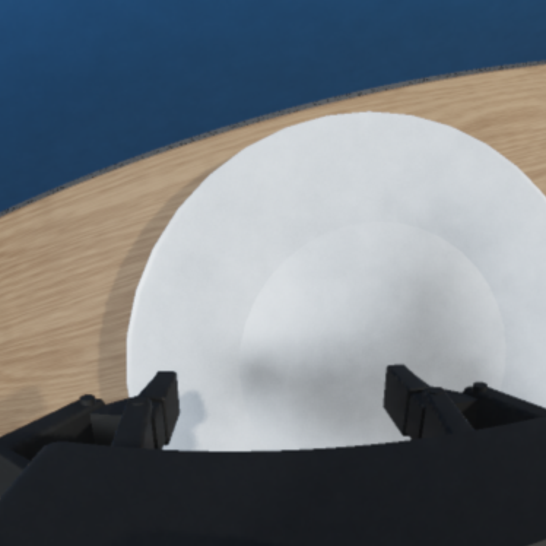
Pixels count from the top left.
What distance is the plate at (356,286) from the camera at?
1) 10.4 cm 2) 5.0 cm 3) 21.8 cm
3
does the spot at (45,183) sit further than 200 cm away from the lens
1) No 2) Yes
1
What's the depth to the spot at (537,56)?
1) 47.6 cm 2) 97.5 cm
2
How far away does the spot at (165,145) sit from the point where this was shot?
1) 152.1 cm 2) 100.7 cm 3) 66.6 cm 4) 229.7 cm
2
